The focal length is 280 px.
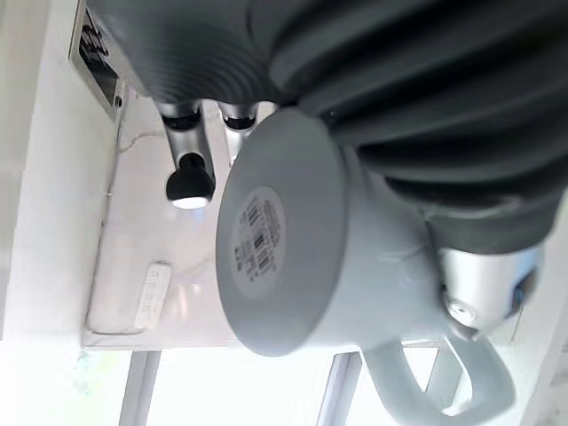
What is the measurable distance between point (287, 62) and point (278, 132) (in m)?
0.03

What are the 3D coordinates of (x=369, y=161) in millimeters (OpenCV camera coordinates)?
(18, -15, 62)

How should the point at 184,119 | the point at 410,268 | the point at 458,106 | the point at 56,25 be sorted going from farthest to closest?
1. the point at 56,25
2. the point at 184,119
3. the point at 410,268
4. the point at 458,106

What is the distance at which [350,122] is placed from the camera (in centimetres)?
6.0

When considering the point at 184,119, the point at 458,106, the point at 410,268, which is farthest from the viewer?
the point at 184,119

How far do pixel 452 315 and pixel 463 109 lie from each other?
62 millimetres

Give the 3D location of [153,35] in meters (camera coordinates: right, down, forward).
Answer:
(-0.033, -0.046, 0.067)

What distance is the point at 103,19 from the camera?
6.5cm

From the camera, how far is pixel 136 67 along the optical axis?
79mm

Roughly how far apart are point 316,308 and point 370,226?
0.03 metres

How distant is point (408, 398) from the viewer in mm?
87

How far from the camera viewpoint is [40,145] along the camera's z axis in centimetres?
31.4

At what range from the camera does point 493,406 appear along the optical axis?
0.09m

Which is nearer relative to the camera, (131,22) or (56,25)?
(131,22)

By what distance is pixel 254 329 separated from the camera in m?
0.09

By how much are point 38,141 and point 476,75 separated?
1.347ft

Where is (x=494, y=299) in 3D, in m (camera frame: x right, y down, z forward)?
(0.054, 0.018, 0.073)

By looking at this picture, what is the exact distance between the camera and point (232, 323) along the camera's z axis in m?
0.10

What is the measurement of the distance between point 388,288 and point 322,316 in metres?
0.02

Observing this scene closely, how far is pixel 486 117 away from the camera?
4.6 cm

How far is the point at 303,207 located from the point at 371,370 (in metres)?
0.06

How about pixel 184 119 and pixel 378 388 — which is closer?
pixel 378 388
